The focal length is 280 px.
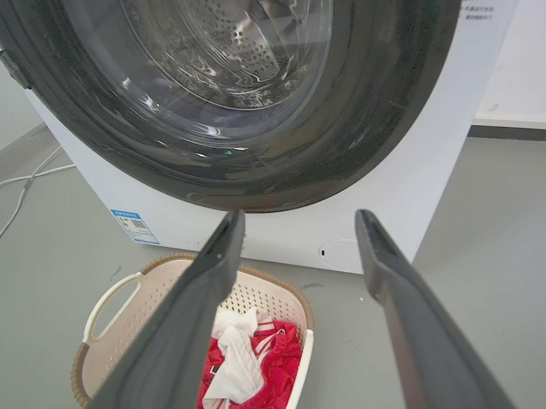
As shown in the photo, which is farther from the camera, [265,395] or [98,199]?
[98,199]

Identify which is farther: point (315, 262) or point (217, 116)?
point (315, 262)

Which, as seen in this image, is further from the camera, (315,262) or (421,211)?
(315,262)

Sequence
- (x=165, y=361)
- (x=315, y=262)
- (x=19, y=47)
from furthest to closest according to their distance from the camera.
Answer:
(x=315, y=262), (x=19, y=47), (x=165, y=361)

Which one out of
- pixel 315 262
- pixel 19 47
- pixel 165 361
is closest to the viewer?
pixel 165 361

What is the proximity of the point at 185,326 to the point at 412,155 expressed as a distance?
1.114 ft

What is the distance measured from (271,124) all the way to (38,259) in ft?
2.512

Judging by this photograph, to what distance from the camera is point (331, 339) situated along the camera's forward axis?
510 millimetres

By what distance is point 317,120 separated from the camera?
31.5 cm

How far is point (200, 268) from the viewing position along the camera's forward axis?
89 mm

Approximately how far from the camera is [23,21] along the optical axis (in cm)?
32.4

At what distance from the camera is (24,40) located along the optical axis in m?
0.337

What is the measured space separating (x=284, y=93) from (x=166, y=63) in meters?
0.172

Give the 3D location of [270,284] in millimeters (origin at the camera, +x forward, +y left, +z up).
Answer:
(454, 4, -128)

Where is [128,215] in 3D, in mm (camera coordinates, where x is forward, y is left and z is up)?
(618, 306, -22)

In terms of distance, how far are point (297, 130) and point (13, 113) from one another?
1307 mm

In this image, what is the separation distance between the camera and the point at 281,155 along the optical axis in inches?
14.34

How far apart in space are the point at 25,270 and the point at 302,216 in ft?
2.423

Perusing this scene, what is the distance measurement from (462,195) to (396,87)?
0.617 m

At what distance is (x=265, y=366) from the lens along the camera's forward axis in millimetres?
431

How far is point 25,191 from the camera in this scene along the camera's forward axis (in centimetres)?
99.4

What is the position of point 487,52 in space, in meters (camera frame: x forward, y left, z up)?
(0.237, -0.196, 0.140)

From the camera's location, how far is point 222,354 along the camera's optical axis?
466mm
